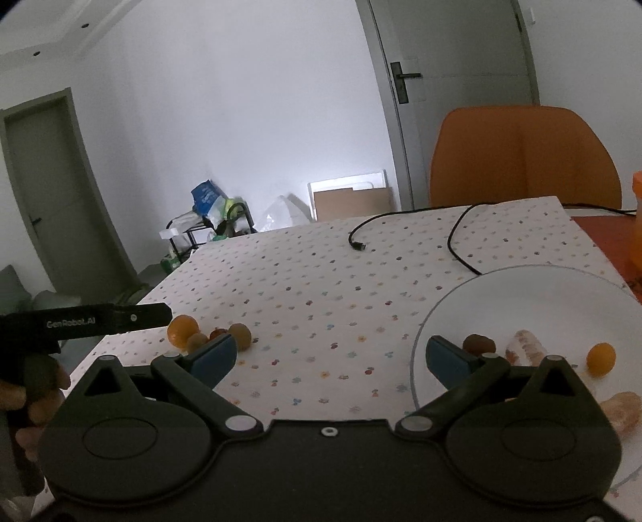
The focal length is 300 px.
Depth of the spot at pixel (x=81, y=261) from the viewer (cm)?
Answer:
approx. 188.8 centimeters
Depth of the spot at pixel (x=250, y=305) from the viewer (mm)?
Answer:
approx. 353 millimeters
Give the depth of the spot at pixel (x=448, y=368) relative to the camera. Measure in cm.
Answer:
approx. 10.1 centimeters
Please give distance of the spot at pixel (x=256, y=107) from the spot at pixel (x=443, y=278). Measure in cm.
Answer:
approx. 167.2 centimeters
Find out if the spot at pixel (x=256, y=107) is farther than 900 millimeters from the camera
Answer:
yep
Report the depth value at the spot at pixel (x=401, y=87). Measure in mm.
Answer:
approx. 1320 millimeters
